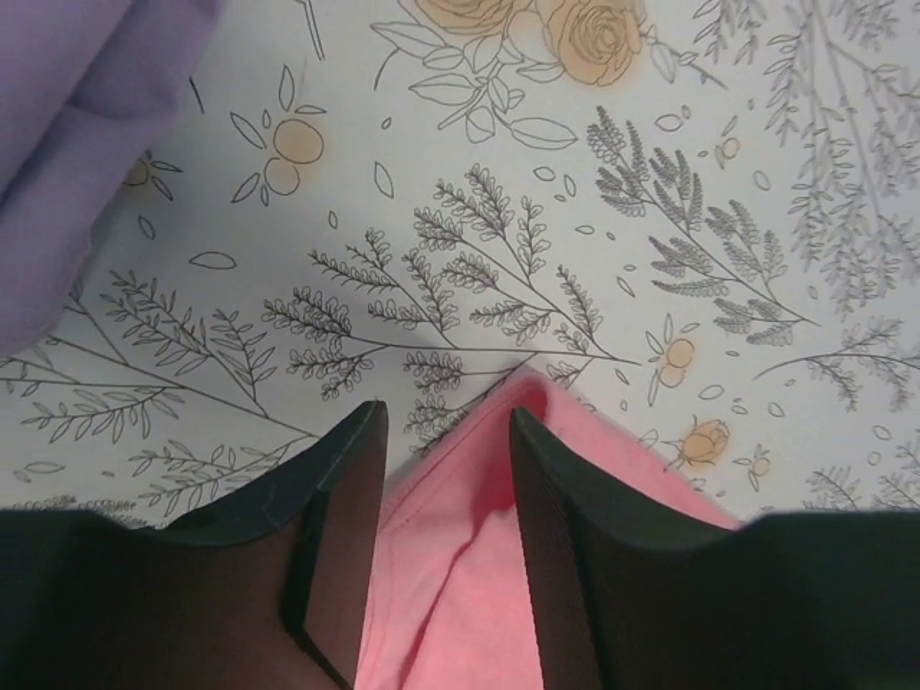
What's the range from the camera to the pink cloth at [449, 624]? (in centimeters)
Answer: 19.5 cm
